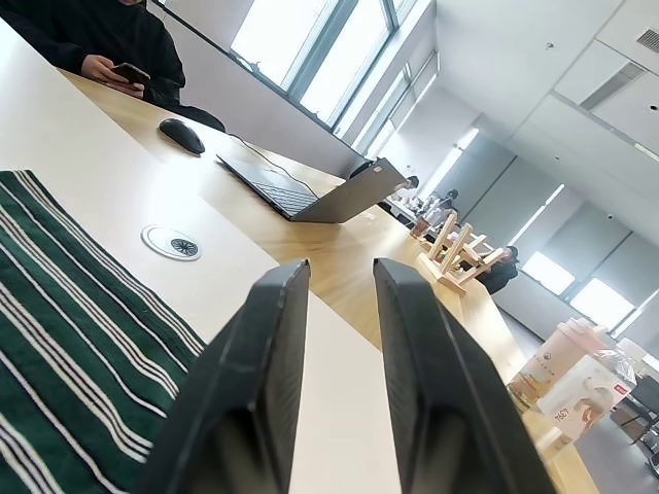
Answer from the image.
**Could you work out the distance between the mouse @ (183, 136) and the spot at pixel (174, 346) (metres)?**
Close to 0.57 m.

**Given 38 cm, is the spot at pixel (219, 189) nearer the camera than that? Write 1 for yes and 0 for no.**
0

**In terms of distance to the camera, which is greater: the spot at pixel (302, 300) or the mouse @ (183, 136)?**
I think the mouse @ (183, 136).

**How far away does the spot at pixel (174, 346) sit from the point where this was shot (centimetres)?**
About 23 cm.

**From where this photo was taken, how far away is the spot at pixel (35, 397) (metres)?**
0.15 m from the camera.

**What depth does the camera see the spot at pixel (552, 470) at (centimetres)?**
That's 43 cm.

